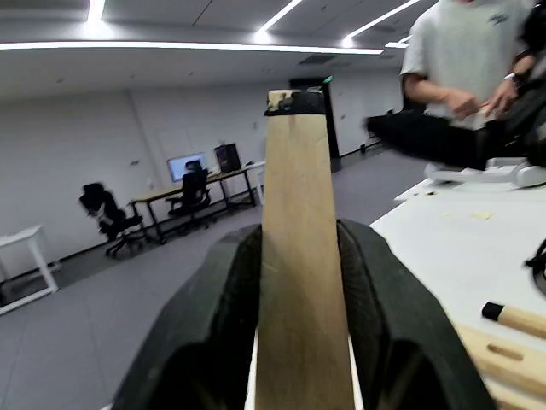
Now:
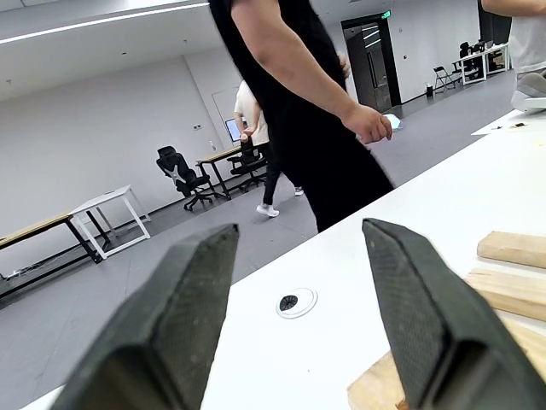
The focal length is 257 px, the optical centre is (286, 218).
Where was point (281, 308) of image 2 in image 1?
hidden
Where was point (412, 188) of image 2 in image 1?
hidden
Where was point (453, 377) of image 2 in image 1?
on the gripper
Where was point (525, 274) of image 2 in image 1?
hidden
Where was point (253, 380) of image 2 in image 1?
out of view
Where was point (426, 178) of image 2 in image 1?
hidden
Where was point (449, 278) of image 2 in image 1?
on the gripper
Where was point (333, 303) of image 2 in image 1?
hidden
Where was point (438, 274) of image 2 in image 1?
on the gripper
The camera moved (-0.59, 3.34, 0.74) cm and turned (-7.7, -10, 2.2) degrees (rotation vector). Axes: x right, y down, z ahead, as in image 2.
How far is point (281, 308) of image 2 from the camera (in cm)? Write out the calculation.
In image 1: hidden, so can't triangulate
Depth by eye ~ 37.9 cm
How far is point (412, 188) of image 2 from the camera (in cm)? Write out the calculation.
In image 1: hidden, so can't triangulate
Depth by eye ~ 63.7 cm
